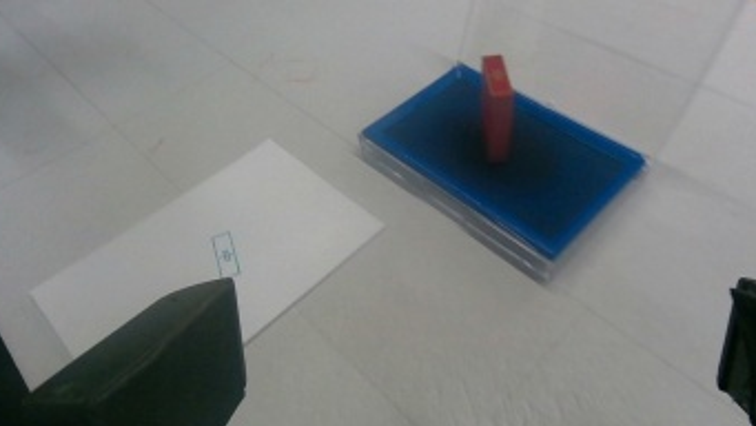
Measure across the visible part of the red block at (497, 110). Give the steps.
True span ≈ 5.1 cm
Edge pixels: (497, 56), (497, 163)
Apparent span = 163 − 56 = 107 px
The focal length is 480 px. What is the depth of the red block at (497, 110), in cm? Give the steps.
Depth = focal length × true span ÷ apparent span = 480 × 5.1 ÷ 107 = 22.9 cm
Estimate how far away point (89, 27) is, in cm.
38.6
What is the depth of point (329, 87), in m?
0.33
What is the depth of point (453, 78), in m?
0.30
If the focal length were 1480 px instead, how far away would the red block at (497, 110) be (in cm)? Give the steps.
Depth = focal length × true span ÷ apparent span = 1480 × 5.1 ÷ 107 = 70.5 cm
